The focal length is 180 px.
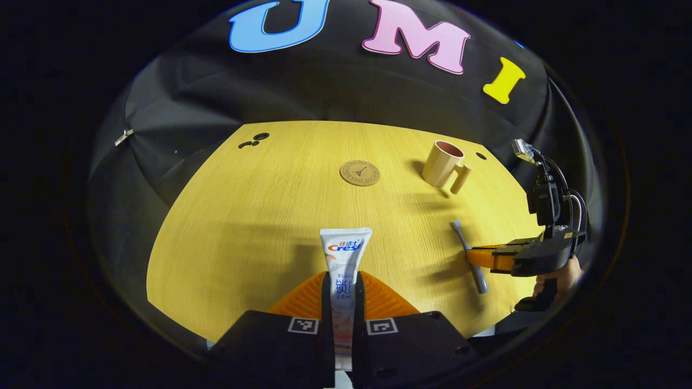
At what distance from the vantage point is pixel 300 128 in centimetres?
52.6

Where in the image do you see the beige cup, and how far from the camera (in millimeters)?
(442,165), 338 millimeters

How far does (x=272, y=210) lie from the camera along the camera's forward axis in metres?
0.290

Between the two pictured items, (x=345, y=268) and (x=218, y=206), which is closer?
(x=345, y=268)

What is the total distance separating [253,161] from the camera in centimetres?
38.2

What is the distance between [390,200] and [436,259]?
157 millimetres

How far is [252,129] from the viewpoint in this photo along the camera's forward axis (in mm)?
502

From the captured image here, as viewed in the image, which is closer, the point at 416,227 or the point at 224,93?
the point at 416,227

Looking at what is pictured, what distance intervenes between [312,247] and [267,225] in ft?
0.291

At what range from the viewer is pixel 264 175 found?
351 millimetres

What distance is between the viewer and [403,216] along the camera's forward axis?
315 mm

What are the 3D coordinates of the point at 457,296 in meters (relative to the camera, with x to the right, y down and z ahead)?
(0.184, 0.183, 0.202)

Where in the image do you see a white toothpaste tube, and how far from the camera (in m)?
(345, 259), 0.131 m

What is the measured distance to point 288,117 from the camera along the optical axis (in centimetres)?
53.0

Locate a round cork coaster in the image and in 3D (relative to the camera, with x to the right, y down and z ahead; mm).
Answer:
(360,173), at (30, -68, 386)

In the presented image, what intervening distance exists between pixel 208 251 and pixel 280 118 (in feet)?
1.768

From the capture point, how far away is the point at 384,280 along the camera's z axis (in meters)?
0.224

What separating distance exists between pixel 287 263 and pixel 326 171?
0.239 m

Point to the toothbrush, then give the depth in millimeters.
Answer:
[465,243], 274 millimeters

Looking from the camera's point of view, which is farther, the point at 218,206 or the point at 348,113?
the point at 348,113

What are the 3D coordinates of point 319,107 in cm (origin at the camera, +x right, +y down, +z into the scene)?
(-9.4, -35.8, 50.8)

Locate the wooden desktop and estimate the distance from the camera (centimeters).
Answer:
(259, 216), 27.7 centimeters
